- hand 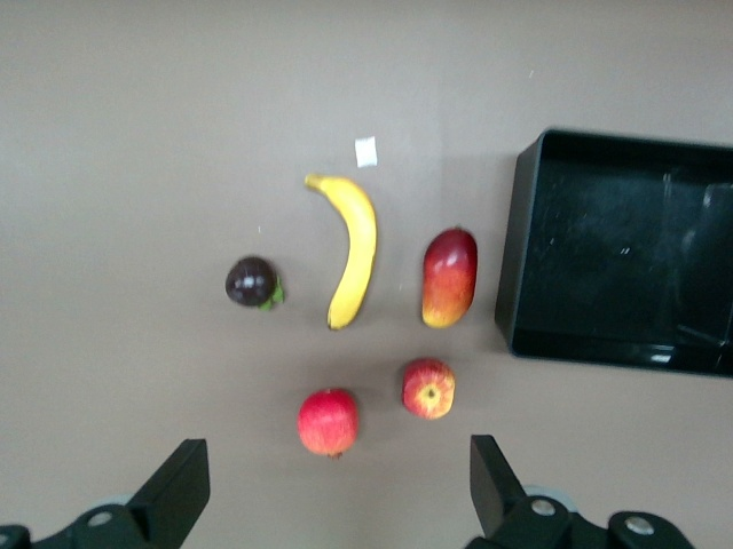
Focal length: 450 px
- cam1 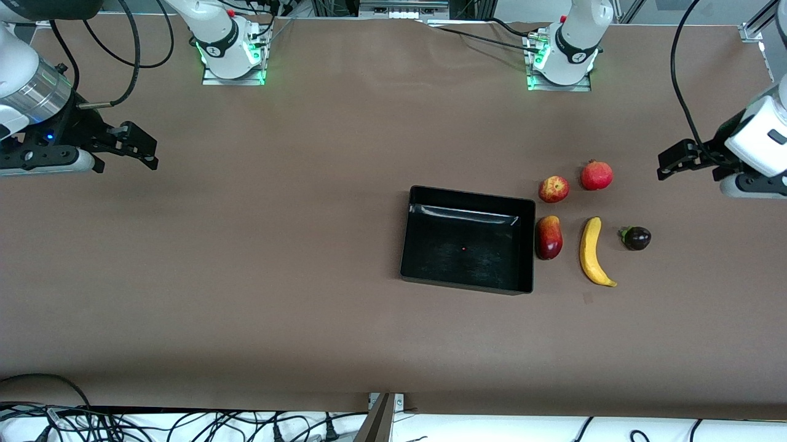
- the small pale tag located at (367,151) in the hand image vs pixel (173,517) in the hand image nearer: pixel (173,517) in the hand image
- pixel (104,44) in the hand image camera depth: 523 mm
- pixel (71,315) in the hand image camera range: 578 mm
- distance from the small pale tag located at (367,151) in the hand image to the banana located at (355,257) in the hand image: 131 mm
